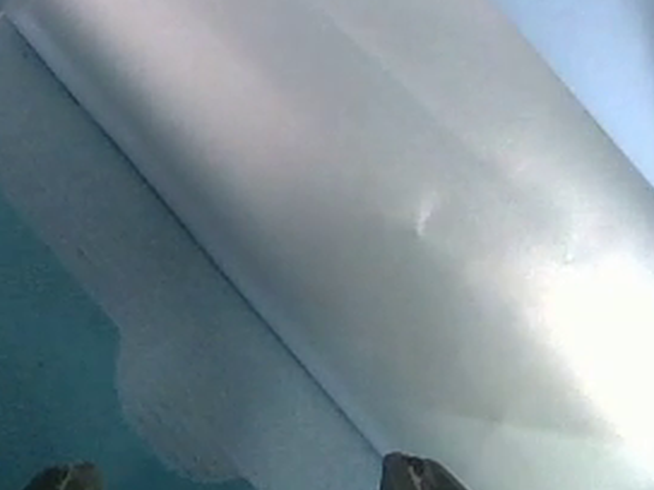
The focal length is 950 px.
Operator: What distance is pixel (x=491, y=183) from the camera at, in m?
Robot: 0.109 m
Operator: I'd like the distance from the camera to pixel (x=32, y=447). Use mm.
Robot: 93 mm
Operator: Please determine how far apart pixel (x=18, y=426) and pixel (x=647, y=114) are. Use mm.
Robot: 80 mm
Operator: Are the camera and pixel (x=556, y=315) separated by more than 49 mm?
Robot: Yes
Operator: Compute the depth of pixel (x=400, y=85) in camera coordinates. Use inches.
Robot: 4.2 in
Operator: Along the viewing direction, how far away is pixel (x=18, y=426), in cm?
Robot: 9.3 cm
